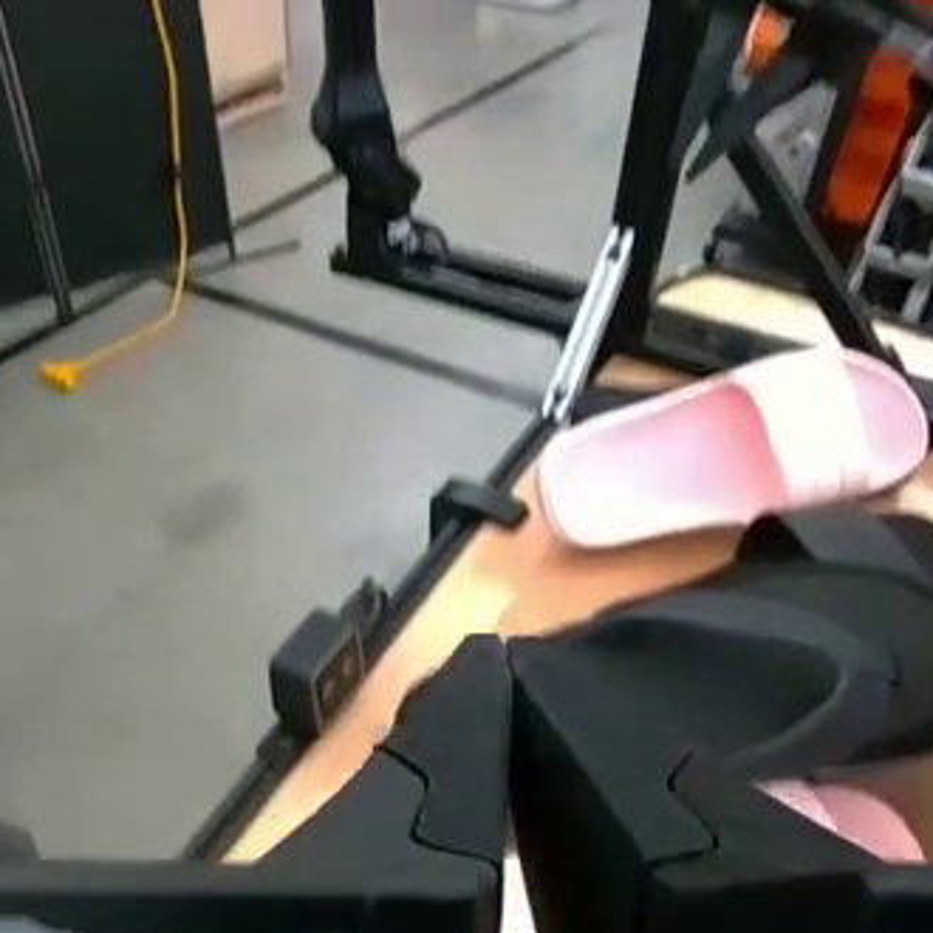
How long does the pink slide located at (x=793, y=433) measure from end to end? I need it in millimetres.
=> 243mm
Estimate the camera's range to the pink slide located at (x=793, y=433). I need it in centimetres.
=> 53.5cm
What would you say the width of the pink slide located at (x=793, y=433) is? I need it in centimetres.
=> 8.7cm
